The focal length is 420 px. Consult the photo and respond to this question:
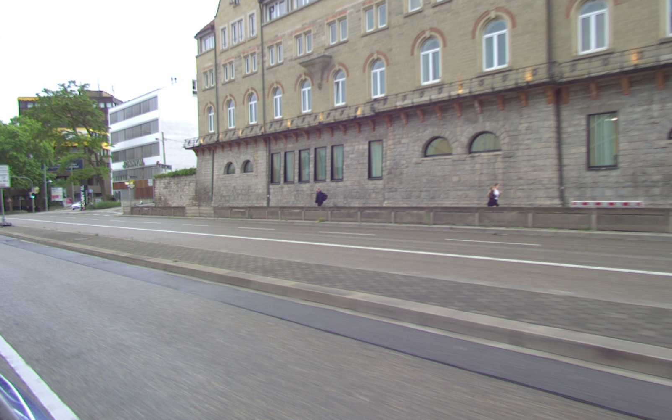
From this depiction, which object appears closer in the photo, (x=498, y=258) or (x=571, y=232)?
(x=498, y=258)

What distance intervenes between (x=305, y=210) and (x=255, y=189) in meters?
10.7

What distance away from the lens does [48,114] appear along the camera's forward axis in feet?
190

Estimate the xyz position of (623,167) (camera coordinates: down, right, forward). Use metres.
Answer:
(-1.66, 11.59, 16.33)

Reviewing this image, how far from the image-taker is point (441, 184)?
21.4m

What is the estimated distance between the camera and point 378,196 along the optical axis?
986 inches

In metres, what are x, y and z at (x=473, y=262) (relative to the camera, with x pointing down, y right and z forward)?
(1.08, 2.92, 8.84)

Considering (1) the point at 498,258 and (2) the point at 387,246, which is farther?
(2) the point at 387,246

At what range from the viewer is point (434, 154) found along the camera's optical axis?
22.0 meters

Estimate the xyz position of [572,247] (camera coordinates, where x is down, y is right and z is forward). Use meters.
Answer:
(0.99, 6.33, 10.94)

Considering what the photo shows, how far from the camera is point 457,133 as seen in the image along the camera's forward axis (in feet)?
68.1

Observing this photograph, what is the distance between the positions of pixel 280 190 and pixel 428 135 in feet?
44.2

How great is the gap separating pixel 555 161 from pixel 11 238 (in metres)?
24.4

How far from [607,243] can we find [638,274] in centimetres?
541

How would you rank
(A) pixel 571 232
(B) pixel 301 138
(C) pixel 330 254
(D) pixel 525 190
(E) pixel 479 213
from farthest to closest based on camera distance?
(B) pixel 301 138
(D) pixel 525 190
(E) pixel 479 213
(A) pixel 571 232
(C) pixel 330 254

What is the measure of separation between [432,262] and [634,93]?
13.3m

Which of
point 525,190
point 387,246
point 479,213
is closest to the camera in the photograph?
point 387,246

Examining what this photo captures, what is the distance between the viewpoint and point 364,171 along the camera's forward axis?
25.8m

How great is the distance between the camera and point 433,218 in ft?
59.8

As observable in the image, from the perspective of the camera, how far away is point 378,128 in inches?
985

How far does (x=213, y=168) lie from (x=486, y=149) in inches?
1011

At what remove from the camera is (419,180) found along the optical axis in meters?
22.3
